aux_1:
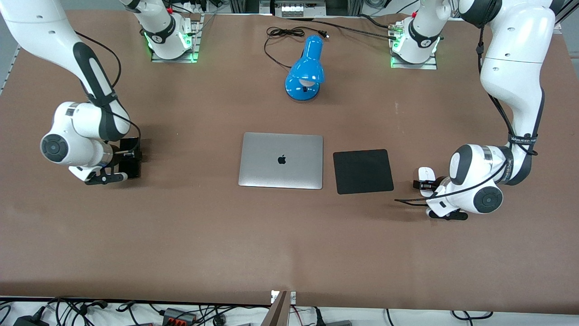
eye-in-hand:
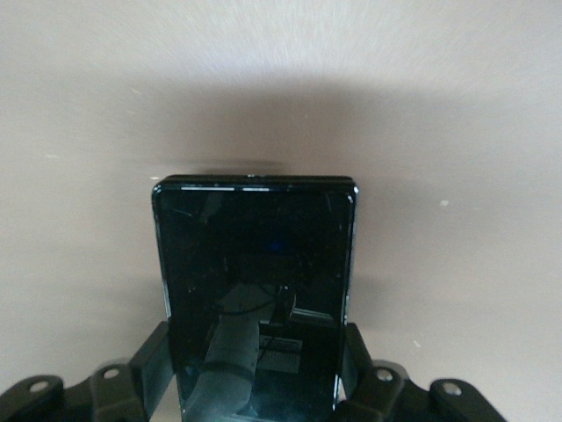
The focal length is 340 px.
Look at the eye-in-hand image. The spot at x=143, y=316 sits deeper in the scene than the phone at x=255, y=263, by 53 mm.
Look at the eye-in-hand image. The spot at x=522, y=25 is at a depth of 126 mm.
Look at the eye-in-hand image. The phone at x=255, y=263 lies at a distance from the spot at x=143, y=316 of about 91 mm.
